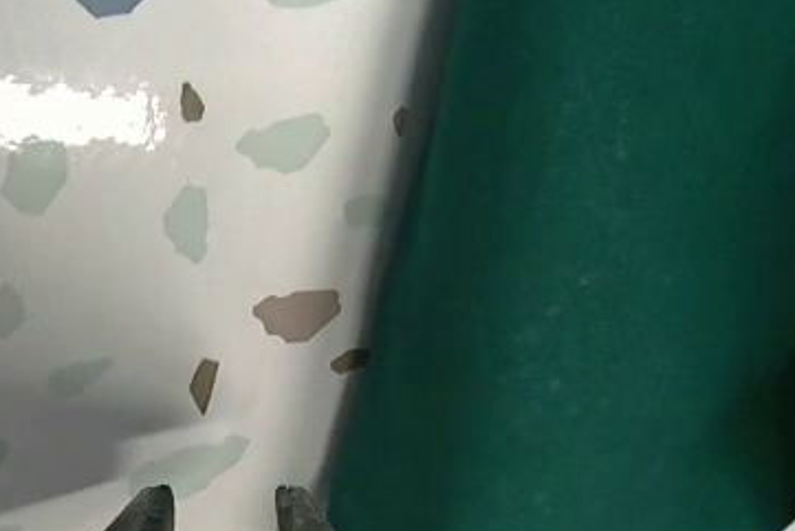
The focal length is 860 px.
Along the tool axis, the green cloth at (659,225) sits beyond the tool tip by 2.9 centimeters.
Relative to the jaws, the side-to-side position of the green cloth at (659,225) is 7.2 centimeters right.
